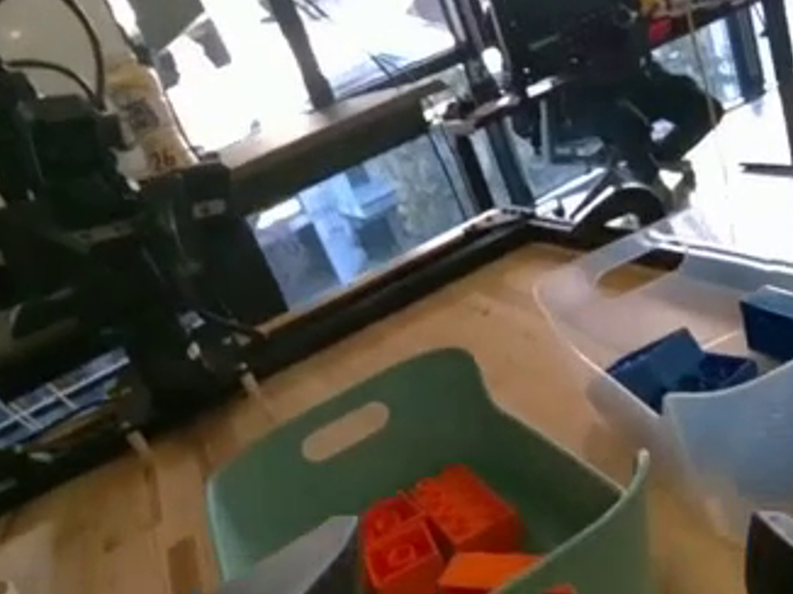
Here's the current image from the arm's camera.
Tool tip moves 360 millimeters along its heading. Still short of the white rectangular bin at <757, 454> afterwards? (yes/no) No.
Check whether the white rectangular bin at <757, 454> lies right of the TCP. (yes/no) Yes.
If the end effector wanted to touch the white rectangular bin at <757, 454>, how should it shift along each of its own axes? Right by 91 millimeters, then down by 64 millimeters, then forward by 179 millimeters.
